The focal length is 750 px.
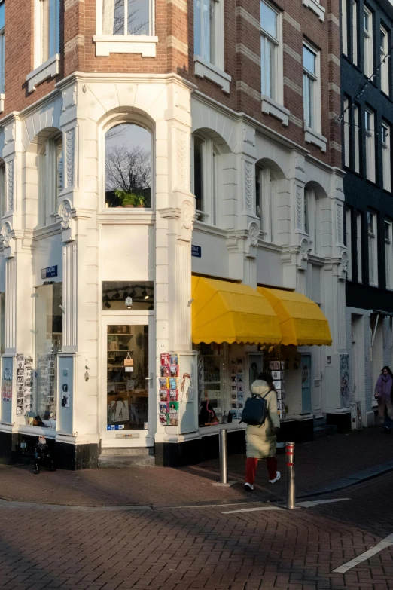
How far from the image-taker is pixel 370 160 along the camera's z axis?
25875 millimetres

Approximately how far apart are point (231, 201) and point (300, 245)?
3004mm

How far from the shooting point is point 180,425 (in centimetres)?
1416

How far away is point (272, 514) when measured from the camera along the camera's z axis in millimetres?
9828

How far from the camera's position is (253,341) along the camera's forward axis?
15.1 meters

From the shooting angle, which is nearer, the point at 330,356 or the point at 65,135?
the point at 65,135

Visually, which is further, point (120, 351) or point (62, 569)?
point (120, 351)

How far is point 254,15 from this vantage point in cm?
1769

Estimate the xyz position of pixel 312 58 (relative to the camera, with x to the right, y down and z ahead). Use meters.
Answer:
(3.27, -6.64, 21.17)

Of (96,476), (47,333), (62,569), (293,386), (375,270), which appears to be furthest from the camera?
(375,270)

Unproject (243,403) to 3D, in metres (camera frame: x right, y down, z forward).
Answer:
(1.04, 2.39, 16.64)

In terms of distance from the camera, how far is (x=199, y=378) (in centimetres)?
1566

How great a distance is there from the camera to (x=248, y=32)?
17.3 meters

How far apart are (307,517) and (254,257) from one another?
27.1 ft

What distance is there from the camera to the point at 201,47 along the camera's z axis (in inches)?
634

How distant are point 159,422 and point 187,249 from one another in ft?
11.1

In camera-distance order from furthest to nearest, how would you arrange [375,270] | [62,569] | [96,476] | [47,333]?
[375,270] → [47,333] → [96,476] → [62,569]

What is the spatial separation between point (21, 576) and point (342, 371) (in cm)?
1511

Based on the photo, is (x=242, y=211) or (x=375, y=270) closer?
(x=242, y=211)

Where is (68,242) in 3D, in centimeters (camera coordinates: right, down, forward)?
(-250, -103, 1478)

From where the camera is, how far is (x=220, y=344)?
1656cm

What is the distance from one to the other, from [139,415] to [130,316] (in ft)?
6.34

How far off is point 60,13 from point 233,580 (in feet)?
41.7
